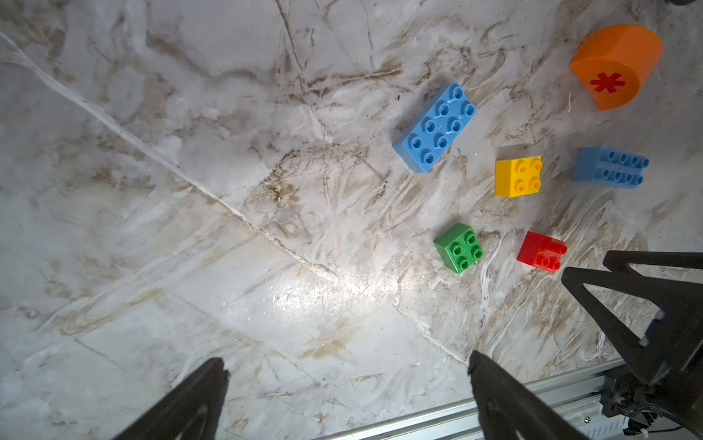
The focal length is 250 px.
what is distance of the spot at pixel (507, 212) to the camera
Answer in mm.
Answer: 254 millimeters, roughly.
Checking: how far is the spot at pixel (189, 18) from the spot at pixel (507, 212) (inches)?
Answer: 12 inches or so.
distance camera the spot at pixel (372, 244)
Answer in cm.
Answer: Maybe 23 centimeters.
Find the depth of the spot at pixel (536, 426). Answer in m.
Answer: About 0.06 meters from the camera.
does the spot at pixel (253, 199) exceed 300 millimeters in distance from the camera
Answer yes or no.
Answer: No
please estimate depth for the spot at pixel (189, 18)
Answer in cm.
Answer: It's 17 centimeters away.
